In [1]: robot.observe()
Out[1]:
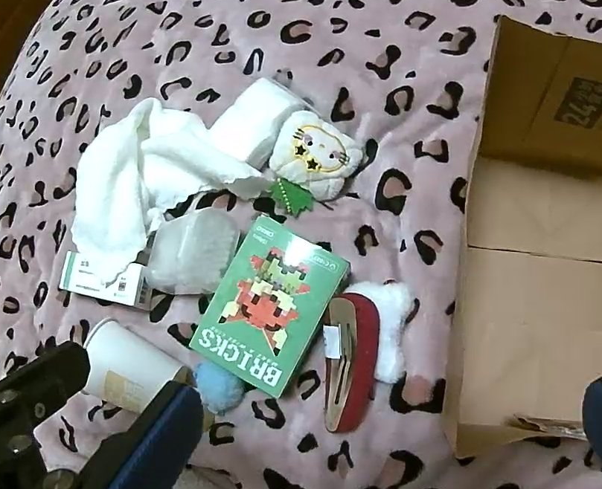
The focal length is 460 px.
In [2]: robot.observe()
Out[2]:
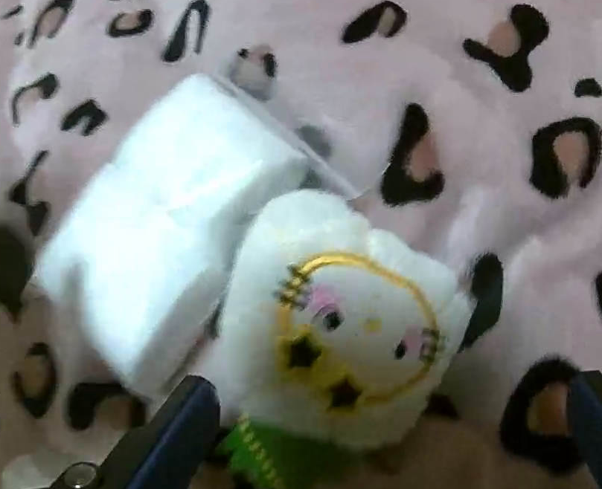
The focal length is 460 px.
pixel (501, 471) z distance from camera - 10.9 centimeters
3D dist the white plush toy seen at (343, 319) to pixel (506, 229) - 6.2 centimeters
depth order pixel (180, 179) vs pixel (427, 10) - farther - Pixel (427, 10)
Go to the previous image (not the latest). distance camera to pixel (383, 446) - 31.5 centimeters
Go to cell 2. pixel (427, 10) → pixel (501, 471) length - 15.4 centimeters
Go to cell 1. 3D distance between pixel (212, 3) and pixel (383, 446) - 51.6 centimeters
